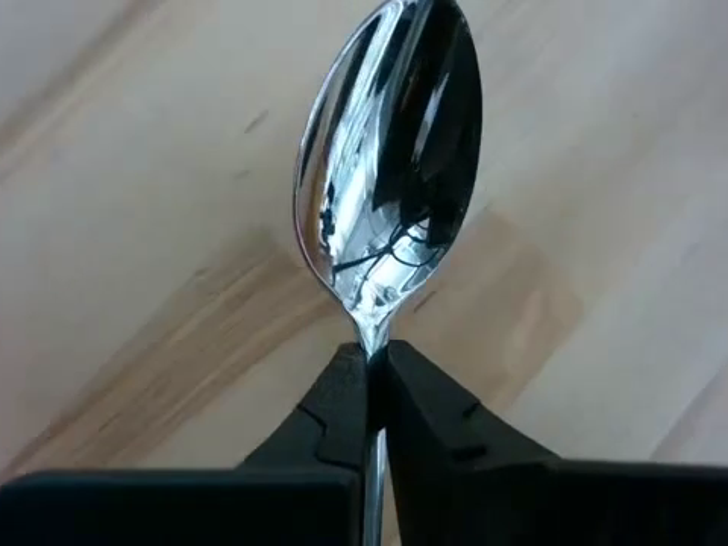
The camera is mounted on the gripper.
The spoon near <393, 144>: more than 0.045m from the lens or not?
yep
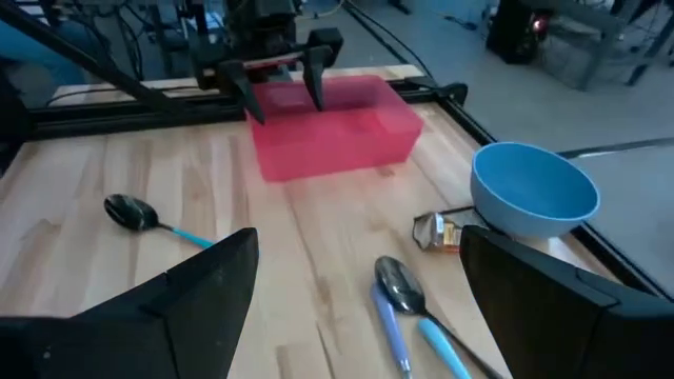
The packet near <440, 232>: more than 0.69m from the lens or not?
nope
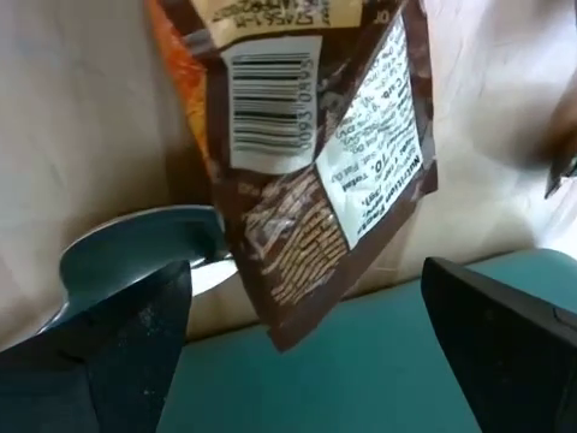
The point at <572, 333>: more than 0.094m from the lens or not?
nope
